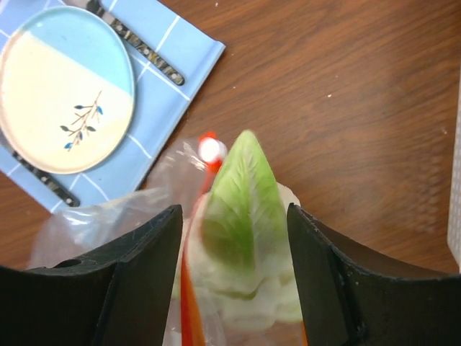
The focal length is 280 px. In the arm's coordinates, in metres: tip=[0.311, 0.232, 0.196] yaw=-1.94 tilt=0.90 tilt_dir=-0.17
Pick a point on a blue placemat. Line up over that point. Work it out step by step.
Blue placemat: pixel (162, 101)
Where the gripper would land: (241, 208)
Offset right in the picture ~ -0.131 m
Offset up in the picture ~ 0.109 m
Picture right, in the arm's axes = (cos(yaw), sin(yaw)) = (cos(-1.94), sin(-1.94)) = (-0.361, -0.933)
Picture up, in the arm's axes = (-sin(yaw), cos(yaw)) = (0.933, -0.361)
Move = offset right * picture right + offset up * picture up = -0.131 * (-0.361, -0.933) + 0.109 * (0.933, -0.361) = (0.149, 0.083) m
Goal = tip + move = (0.311, 0.232) + (0.149, 0.083) = (0.460, 0.315) m
Length of the move = sqrt(0.149**2 + 0.083**2) = 0.171 m
Lined up before moving (within 0.02 m)? 0.171 >= 0.02, so no
